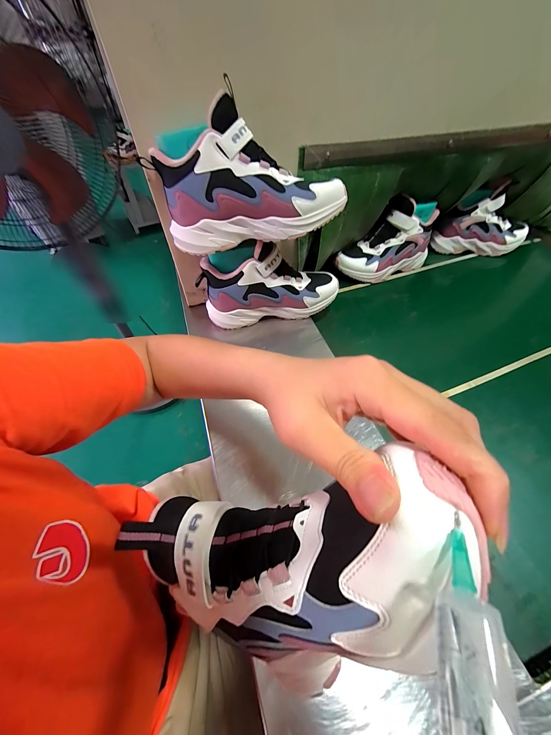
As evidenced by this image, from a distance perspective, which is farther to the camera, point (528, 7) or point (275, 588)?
point (528, 7)

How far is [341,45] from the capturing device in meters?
0.279

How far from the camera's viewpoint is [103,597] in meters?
0.197

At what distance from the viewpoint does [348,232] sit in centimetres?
54.9

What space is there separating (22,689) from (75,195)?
809 millimetres

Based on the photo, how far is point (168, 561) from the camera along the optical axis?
177 mm

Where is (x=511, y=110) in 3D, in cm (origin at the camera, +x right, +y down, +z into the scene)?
(45.5, -49.6, 50.6)

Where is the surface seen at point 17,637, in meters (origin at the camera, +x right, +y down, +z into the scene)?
(-0.145, 0.152, 0.148)

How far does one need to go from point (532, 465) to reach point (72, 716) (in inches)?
21.83

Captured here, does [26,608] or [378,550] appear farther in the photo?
[26,608]

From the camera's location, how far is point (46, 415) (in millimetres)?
189

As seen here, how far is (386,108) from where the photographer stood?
1.454 feet

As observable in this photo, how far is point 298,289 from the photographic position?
0.466 metres

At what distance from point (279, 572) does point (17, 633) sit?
0.504 feet

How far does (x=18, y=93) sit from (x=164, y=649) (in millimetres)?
925

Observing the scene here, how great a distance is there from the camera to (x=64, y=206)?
62.9 centimetres

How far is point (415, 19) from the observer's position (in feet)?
1.018

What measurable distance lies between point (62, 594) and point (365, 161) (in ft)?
2.065

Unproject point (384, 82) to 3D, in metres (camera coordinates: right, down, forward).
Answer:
(0.161, -0.421, 0.389)

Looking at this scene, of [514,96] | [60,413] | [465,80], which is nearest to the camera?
[60,413]

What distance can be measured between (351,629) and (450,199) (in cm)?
76.2

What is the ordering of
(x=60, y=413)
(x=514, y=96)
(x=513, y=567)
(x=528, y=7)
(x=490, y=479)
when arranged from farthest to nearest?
(x=514, y=96), (x=528, y=7), (x=513, y=567), (x=60, y=413), (x=490, y=479)
